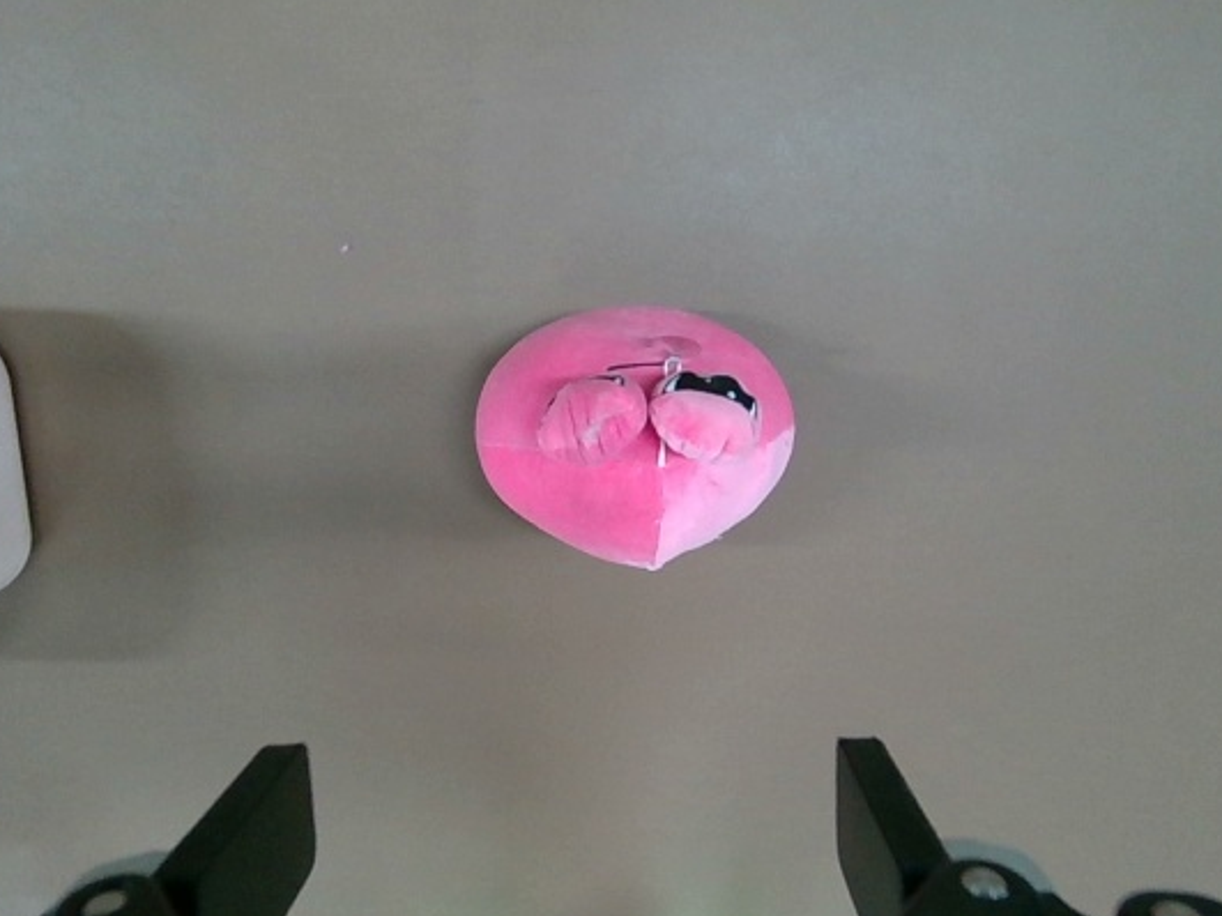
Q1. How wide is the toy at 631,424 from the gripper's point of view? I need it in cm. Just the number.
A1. 17

